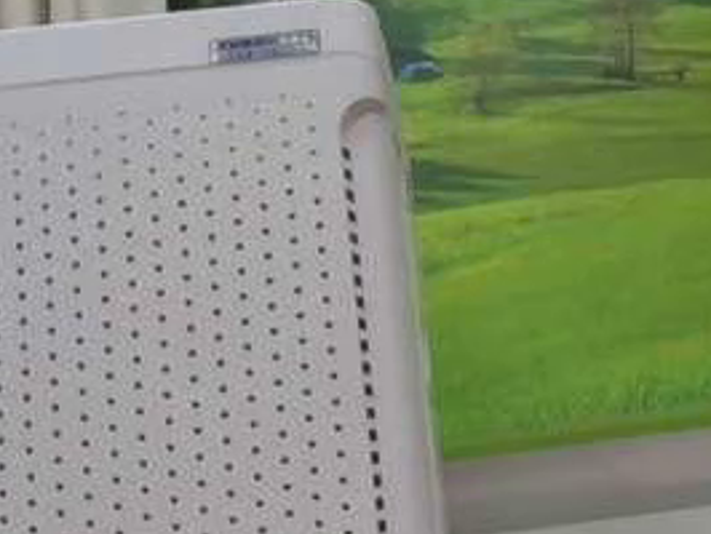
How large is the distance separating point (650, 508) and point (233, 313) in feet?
2.066

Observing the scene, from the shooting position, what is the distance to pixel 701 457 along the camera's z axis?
1.107m

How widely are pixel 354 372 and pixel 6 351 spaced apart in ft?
0.698

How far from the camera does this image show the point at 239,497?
0.645 m

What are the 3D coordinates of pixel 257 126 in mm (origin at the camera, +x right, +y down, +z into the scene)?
(-59, -88, 697)

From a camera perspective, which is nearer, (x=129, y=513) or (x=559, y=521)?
(x=129, y=513)

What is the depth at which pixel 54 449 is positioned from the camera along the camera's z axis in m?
0.667

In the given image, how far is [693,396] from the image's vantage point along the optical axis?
1.122 m

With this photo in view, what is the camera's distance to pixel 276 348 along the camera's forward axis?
66.3 cm

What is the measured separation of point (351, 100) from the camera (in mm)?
696

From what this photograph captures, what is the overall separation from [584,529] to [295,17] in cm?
66.7

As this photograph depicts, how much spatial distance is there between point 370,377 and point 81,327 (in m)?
0.180

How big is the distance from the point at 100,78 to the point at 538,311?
605 mm

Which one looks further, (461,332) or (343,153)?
(461,332)

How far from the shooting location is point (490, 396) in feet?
3.793

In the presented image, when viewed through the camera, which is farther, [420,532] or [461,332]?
[461,332]

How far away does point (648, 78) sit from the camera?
1.211 m

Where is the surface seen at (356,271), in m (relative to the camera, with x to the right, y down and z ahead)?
(0.003, 0.003, 0.672)

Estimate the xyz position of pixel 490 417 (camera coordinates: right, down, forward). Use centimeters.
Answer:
(15.0, 16.8, 115.1)

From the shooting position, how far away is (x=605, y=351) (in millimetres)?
1148

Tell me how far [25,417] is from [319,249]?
0.204 m
